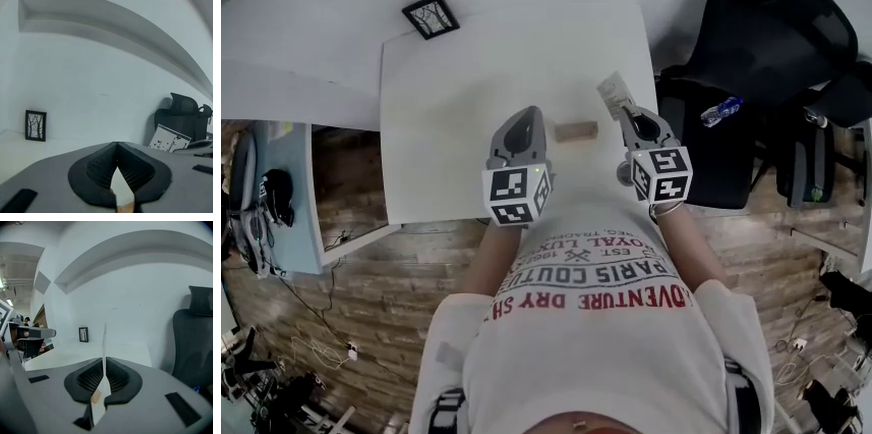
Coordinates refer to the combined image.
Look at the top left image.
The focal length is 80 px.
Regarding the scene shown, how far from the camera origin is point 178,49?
1.406ft

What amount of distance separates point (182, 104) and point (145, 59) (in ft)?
1.503

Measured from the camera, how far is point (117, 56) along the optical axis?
44.9cm

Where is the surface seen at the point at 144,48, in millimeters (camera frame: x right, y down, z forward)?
(258, -409, 482)

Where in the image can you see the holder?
(127, 212)

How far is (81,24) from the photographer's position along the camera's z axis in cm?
35.7

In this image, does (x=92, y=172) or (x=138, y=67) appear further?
(x=138, y=67)

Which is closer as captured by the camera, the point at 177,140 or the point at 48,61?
the point at 177,140

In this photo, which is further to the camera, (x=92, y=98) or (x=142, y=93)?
(x=142, y=93)

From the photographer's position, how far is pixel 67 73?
1.321 feet

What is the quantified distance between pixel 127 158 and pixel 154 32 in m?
0.636

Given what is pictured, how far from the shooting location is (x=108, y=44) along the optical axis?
42.3cm

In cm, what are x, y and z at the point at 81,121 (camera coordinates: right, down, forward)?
(-13.7, 8.1, 46.4)

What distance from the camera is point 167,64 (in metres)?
0.560

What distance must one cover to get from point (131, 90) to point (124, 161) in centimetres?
47.5

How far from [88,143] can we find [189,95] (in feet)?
3.776

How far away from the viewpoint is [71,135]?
461 mm

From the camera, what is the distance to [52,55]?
1.187 ft
